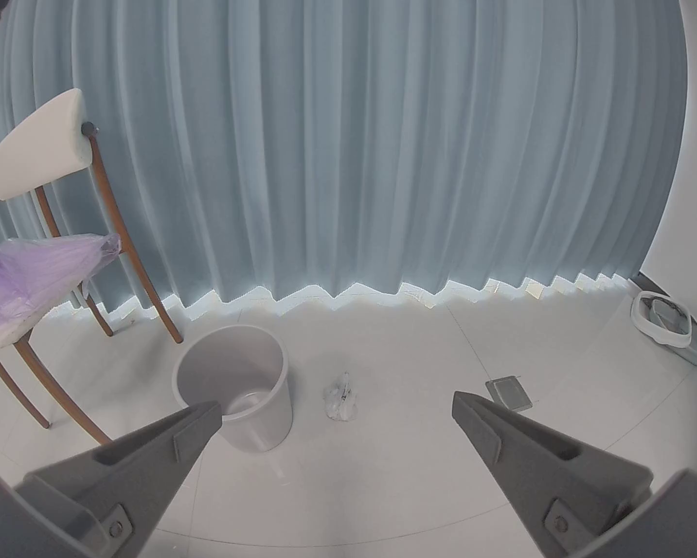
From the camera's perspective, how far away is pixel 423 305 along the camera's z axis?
92.2 cm

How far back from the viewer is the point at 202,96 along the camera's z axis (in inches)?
20.69

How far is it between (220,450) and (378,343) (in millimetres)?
537

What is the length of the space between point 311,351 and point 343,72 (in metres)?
0.78

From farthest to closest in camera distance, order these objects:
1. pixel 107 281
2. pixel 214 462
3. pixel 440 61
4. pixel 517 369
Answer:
pixel 107 281 → pixel 517 369 → pixel 440 61 → pixel 214 462

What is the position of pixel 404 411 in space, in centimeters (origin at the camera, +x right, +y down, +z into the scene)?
(14.4, 33.4, 58.8)

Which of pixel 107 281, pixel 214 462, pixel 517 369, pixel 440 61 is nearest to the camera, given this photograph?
pixel 214 462

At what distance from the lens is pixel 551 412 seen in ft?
1.75

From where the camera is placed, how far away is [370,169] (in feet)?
2.45

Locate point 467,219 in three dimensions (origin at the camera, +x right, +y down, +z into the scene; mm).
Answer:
(420, -211, 831)

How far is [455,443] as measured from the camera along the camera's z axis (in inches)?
20.03

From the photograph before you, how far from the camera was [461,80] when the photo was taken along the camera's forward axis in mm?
568

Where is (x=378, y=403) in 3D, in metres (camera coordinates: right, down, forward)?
(0.079, 0.319, 0.610)

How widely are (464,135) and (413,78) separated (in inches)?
8.73

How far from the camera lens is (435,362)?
2.338 feet

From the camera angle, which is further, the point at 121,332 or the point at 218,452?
the point at 121,332

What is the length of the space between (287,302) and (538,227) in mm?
1021

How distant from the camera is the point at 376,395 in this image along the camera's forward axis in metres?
0.63

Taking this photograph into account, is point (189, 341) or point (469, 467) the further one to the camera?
point (189, 341)

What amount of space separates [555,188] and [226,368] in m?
1.20

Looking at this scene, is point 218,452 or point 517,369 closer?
point 218,452

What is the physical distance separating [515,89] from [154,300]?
126.7cm

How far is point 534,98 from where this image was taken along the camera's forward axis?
0.58 meters
